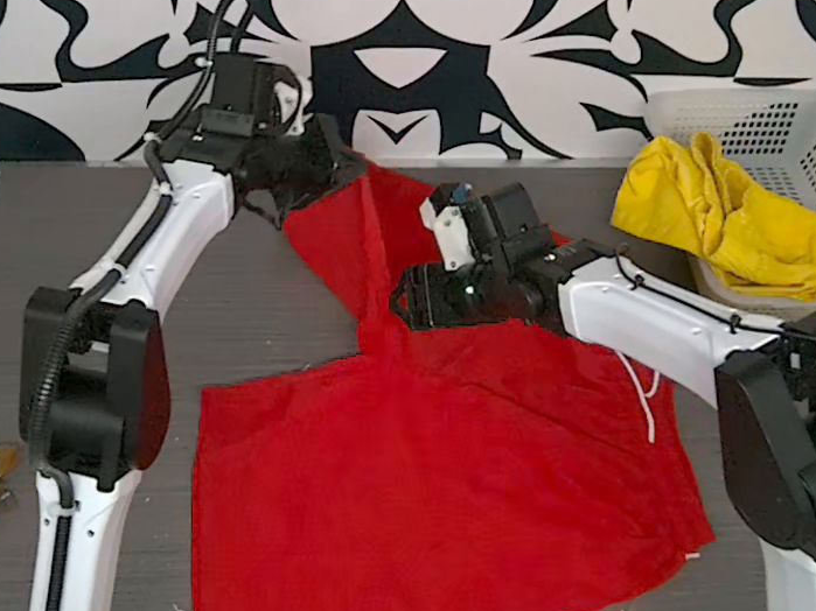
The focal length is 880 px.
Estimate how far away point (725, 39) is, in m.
1.145
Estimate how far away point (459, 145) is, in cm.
126.7
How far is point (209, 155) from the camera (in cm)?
76.7
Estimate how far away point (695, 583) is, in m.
0.883
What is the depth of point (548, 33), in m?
1.128
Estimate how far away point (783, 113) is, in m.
1.205
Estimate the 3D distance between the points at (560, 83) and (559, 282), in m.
0.555
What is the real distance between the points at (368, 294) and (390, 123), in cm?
33.5
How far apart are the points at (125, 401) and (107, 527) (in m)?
0.103
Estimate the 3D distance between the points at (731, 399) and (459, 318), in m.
0.355
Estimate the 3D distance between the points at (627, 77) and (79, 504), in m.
0.897
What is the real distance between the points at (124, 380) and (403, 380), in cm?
44.7
